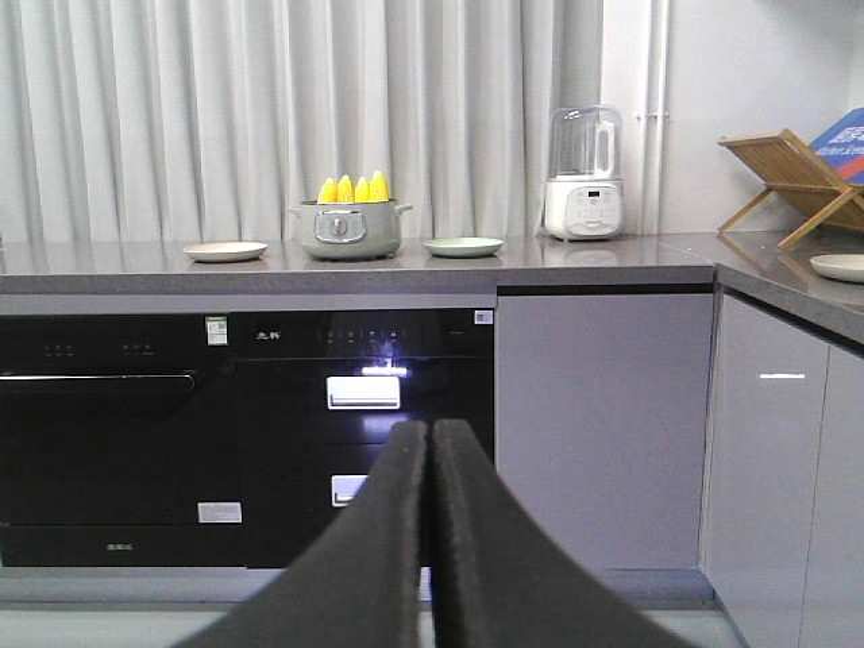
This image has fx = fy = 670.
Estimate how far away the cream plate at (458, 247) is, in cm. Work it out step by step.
Real size: about 17.2 cm
Opposite edges: (427, 247), (500, 247)
Size in the image = 500 - 427 = 73 px
Depth = focal length * real size / size in the image = 670 * 17.2 / 73 = 157.9 cm
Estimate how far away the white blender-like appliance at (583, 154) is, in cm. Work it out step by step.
Real size: about 35.1 cm
Opposite edges: (583, 107), (583, 238)
Size in the image = 238 - 107 = 131 px
Depth = focal length * real size / size in the image = 670 * 35.1 / 131 = 179.5 cm
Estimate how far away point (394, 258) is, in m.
1.578
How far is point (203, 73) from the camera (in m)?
1.951
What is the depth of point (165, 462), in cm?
153.8
